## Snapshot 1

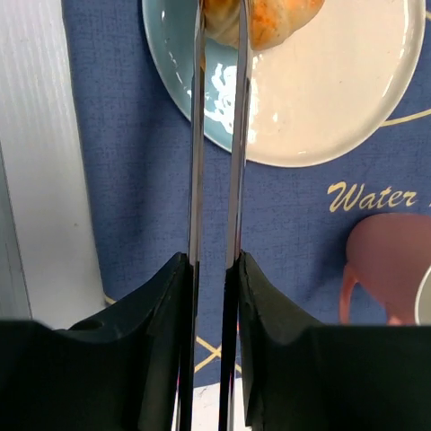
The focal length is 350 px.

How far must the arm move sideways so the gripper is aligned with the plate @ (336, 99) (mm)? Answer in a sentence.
The arm's lateral step to align the jaws with the plate @ (336, 99) is 88 millimeters right.
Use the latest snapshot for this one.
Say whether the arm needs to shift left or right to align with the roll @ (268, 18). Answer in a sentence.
The roll @ (268, 18) lies to the gripper's right.
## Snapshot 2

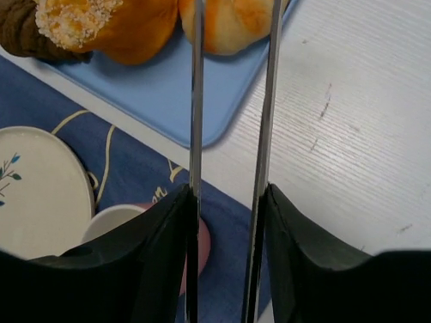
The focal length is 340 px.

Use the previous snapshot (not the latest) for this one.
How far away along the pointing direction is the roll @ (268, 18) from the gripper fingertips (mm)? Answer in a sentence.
For the fingertips to be even with the roll @ (268, 18), the arm must advance 141 millimeters.
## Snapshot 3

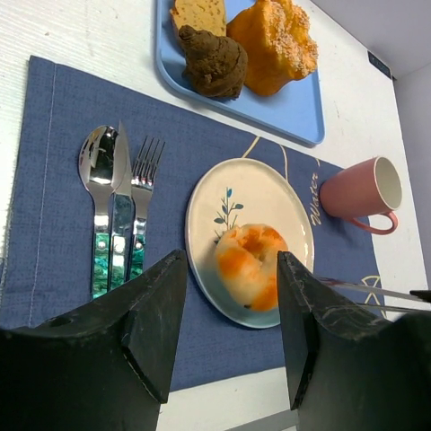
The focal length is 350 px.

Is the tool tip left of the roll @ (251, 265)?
Yes
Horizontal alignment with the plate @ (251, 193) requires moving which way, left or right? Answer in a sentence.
For alignment with the plate @ (251, 193), the direction of travel is right.
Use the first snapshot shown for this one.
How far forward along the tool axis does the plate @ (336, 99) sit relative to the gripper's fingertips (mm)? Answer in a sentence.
Measured along the approach axis, the fingertips are short of the plate @ (336, 99) by 162 millimeters.
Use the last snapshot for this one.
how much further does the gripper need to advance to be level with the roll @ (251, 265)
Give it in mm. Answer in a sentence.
Projected onto the approach axis, the distance from the fingertips to the roll @ (251, 265) comes to 103 millimeters.
